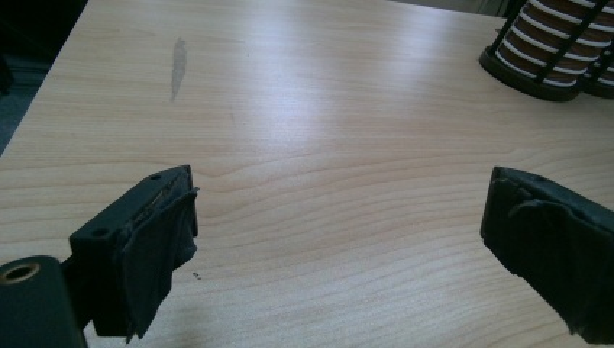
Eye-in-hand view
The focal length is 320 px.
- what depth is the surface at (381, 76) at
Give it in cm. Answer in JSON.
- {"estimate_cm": 28.4}
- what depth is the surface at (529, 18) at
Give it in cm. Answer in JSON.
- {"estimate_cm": 30.6}
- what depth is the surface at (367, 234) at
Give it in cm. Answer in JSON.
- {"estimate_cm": 15.4}
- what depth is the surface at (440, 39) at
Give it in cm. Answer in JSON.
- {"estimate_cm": 39.4}
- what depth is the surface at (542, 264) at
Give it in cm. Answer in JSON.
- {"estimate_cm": 7.3}
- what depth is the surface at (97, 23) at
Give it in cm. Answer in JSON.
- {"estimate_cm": 25.1}
